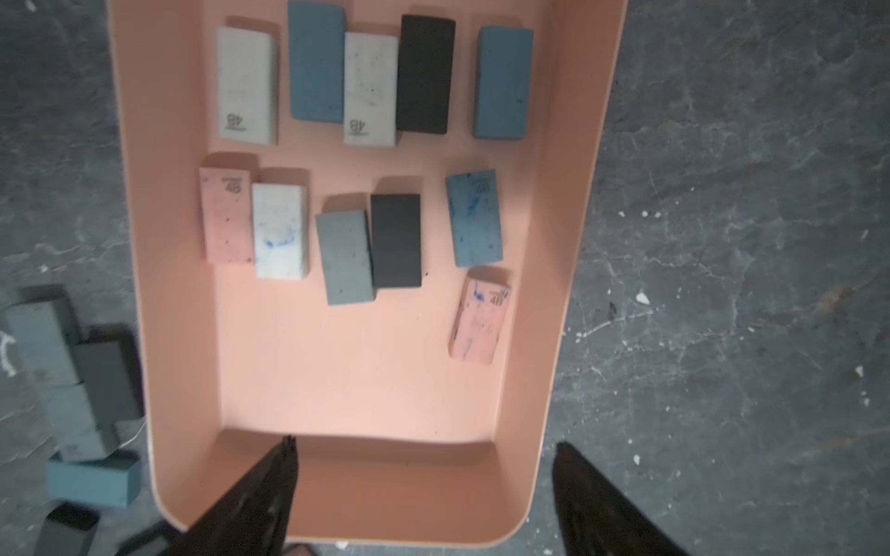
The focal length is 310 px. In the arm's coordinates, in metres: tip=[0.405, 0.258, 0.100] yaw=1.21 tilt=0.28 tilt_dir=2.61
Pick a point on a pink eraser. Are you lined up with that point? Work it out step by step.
Pink eraser: at (478, 320)
Spot straight below the gripper: (424, 340)
Gap right in the image ≈ 0.029 m
Gap up in the image ≈ 0.015 m
Image right, in the arm's axes = (cos(yaw), sin(yaw)) = (cos(1.21), sin(1.21)) = (0.353, 0.936)
Image up, in the arm's axes = (-sin(yaw), cos(yaw)) = (-0.936, 0.353)
Move = gap right × image right + gap up × image up = 0.029 × (0.353, 0.936) + 0.015 × (-0.936, 0.353) = (-0.004, 0.032) m
Goal = tip + move = (0.405, 0.258) + (-0.004, 0.032) = (0.401, 0.290) m
Length of the move = √((-0.004)² + 0.032²) = 0.032 m
Lined up (within 0.02 m)? 0.032 ≥ 0.02, so no
